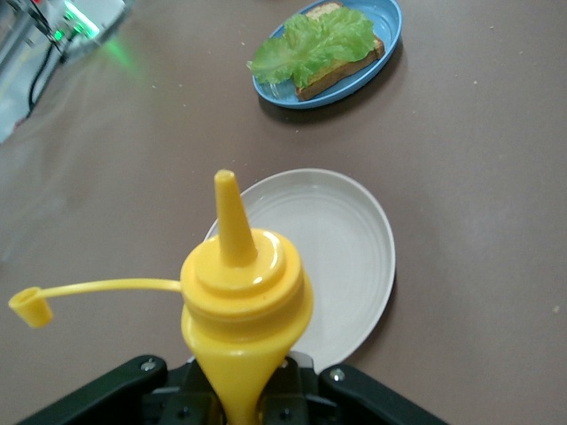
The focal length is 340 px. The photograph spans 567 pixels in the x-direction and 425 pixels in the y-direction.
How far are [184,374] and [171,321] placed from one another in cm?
27.4

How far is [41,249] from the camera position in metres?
0.537

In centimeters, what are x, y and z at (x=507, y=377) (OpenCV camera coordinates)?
(14.7, 10.8, 22.5)

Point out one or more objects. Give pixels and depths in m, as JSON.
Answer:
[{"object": "small cap", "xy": [25, 307], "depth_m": 0.122}]

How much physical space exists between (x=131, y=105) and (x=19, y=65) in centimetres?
50.5

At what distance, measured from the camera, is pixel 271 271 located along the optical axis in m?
0.105

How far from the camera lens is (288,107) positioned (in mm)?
418

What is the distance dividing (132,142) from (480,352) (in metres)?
0.558

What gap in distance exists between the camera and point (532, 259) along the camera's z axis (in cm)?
25.0

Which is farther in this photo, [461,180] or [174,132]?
[174,132]

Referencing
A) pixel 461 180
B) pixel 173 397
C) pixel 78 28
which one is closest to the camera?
pixel 173 397

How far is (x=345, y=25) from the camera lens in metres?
0.408

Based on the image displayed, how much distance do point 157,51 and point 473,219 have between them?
0.677 metres

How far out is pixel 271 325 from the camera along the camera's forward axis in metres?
0.105

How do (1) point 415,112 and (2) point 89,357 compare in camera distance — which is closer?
(1) point 415,112

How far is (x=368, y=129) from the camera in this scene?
1.215 feet

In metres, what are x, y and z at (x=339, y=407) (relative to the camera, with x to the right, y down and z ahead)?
(0.016, 0.058, 0.102)

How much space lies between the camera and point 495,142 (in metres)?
0.303
